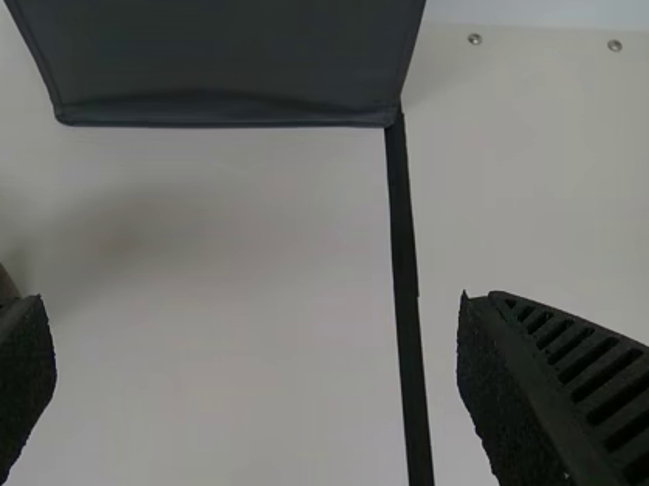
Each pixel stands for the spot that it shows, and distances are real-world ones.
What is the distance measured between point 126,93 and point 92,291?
6.53 inches

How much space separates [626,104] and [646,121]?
2.4cm

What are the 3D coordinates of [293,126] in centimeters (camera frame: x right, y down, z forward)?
(-2.8, -10.2, 53.8)

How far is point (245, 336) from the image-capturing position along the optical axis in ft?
1.465

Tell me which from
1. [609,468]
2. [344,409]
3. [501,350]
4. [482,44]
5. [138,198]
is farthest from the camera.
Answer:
[482,44]

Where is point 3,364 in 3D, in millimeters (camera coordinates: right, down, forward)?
(-51, 19, 94)

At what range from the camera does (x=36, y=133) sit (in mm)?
515

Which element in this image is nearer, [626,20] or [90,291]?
[90,291]

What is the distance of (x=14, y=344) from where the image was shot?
0.098 metres

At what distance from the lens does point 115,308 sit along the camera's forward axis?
448 millimetres

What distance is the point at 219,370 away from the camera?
1.420 ft

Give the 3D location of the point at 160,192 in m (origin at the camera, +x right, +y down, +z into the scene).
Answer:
(-0.135, -0.041, 0.499)

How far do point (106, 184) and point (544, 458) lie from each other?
1.555ft

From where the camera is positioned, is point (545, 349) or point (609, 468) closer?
point (609, 468)

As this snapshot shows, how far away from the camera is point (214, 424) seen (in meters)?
0.415

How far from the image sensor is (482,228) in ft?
1.668

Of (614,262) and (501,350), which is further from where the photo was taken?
(614,262)

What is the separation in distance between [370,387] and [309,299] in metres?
0.081

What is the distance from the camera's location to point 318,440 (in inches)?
16.39

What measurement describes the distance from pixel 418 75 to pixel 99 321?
36.1 cm

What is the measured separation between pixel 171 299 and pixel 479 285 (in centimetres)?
24.0

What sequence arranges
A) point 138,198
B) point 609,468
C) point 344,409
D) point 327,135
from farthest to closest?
point 327,135 → point 138,198 → point 344,409 → point 609,468

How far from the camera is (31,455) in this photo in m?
0.394
